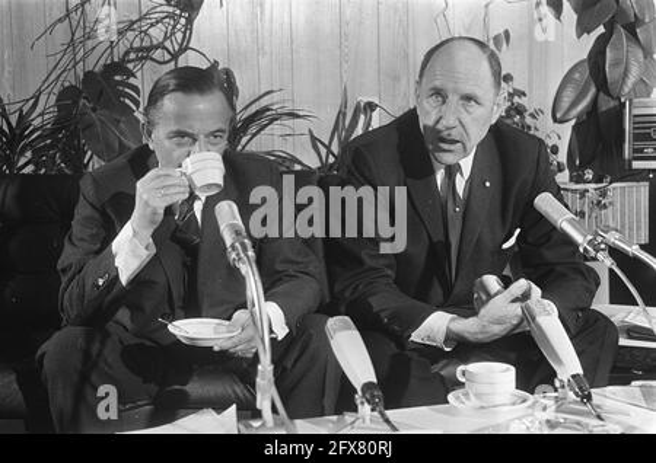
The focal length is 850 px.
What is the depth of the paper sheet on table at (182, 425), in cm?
167.1
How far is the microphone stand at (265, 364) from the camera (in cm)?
153.8
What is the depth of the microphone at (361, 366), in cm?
175.9
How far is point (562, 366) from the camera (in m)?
1.788
